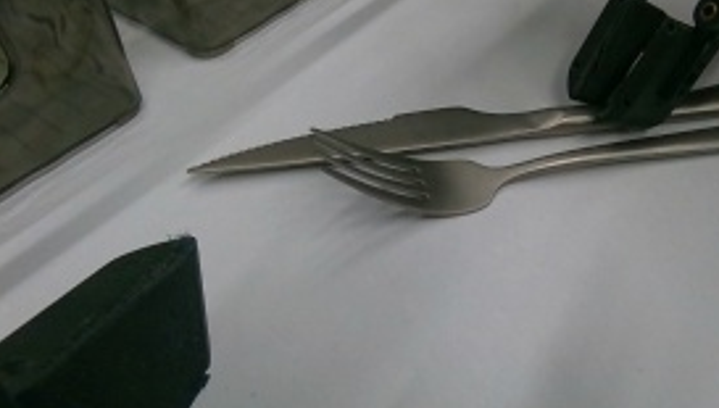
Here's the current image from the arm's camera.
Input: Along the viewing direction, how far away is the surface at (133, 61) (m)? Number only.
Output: 0.233
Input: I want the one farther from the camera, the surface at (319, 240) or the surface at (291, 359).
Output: surface at (319, 240)
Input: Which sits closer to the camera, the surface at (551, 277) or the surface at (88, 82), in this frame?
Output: surface at (551, 277)
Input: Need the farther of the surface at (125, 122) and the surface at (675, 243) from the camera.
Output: surface at (125, 122)
